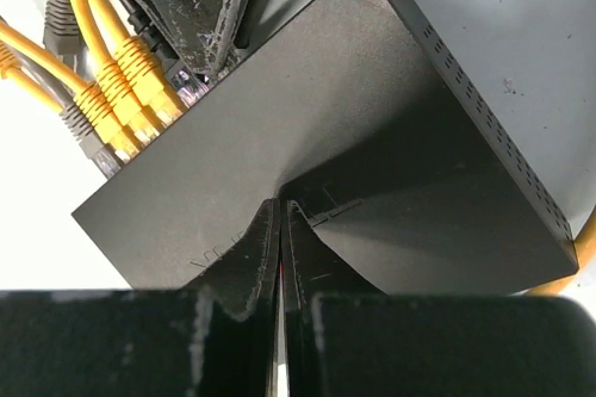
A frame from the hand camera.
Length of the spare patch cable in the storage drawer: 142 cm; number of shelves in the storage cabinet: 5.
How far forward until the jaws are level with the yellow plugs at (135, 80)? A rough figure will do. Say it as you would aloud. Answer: Two inches
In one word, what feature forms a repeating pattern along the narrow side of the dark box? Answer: Holes
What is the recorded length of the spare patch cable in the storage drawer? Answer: The recorded length of the spare patch cable is 142 cm.
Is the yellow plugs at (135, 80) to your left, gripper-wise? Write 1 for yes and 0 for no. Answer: 1
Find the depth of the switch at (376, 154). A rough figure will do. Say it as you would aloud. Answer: Five inches
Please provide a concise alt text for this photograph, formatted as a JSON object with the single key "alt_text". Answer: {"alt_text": "A dark, flat electronic box with yellow and grey cables plugged into one edge, seen above the black fingers of a gripper."}
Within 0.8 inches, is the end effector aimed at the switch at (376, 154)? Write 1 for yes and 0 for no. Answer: 0
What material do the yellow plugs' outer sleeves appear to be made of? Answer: Flexible plastic or rubber
